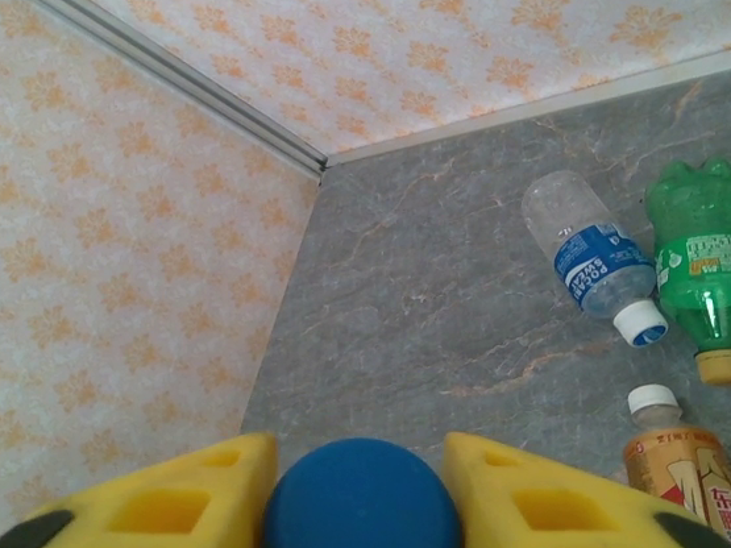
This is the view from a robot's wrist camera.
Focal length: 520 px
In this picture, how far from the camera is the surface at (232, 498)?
6.8 cm
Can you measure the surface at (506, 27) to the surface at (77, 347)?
66.2 cm
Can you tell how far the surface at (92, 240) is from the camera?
70.2 cm
